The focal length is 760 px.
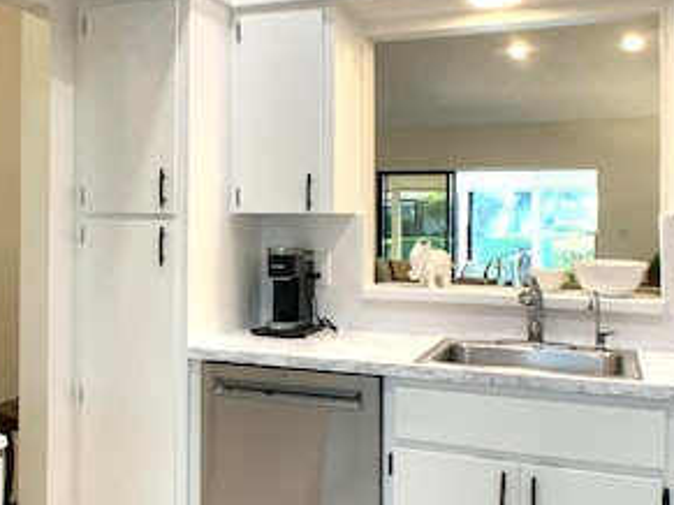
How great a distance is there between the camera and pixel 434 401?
239 centimetres

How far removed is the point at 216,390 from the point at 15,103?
6.13 ft

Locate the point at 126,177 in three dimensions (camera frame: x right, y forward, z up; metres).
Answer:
(-0.75, 2.62, 0.27)

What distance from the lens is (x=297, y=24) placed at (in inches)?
110

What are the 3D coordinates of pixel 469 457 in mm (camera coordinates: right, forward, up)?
(383, 2359, -605)

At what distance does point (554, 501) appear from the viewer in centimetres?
229

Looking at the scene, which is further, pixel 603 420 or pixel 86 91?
pixel 86 91

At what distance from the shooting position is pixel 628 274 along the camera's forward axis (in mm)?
2784

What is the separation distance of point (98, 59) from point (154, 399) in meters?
1.22

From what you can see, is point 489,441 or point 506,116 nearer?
point 489,441

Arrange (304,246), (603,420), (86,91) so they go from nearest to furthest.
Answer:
(603,420) → (86,91) → (304,246)

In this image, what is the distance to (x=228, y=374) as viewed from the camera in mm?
2563

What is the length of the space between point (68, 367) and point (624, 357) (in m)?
1.91

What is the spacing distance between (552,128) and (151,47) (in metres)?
1.56

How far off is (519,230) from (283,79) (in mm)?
1090

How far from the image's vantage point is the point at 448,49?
10.3ft

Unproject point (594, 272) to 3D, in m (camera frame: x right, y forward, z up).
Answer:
(0.89, 2.80, -0.06)

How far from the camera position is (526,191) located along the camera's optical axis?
305cm

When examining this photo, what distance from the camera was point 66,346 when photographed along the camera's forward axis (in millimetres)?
2669

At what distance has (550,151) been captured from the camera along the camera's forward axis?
119 inches

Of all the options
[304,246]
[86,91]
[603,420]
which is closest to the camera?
[603,420]

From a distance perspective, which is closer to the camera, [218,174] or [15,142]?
[218,174]

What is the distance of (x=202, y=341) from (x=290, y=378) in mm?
366
